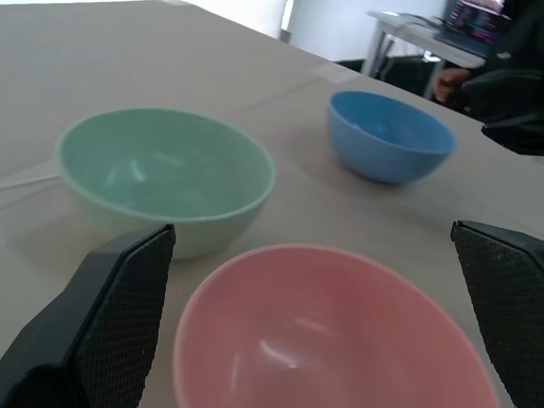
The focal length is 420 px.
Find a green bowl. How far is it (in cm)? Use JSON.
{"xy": [165, 172], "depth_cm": 31.8}
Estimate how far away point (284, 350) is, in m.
0.22
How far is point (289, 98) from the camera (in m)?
0.56
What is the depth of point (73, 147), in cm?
25.4
